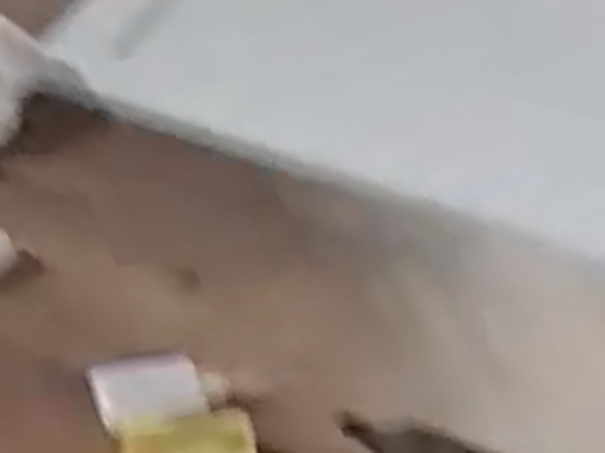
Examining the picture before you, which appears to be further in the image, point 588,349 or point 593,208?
point 593,208

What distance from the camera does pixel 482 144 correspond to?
1.329 meters

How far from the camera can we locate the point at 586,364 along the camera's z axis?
3.131 ft

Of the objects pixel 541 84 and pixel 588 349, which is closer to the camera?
pixel 588 349

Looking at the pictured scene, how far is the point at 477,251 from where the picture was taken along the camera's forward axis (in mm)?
971

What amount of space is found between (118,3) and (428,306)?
1.535 feet

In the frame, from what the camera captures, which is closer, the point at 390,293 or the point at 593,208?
the point at 390,293

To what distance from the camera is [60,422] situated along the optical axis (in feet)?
2.771

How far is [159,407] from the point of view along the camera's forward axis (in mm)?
880

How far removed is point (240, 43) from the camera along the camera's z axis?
1315 millimetres

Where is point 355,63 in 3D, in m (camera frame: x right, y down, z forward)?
(0.045, -0.139, 1.313)

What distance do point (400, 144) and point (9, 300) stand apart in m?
0.507

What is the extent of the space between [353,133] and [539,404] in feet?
1.549

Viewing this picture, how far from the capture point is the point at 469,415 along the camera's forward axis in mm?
957

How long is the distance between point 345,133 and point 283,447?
0.539 meters

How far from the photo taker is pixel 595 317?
96.0 centimetres

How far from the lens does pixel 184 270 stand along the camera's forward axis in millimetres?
969

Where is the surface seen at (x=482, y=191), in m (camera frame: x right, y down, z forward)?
(0.158, -0.031, 1.356)

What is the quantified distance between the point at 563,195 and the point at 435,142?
13.4cm

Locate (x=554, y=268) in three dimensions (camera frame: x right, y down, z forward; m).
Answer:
(0.160, 0.027, 0.972)

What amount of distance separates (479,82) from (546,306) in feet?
1.248
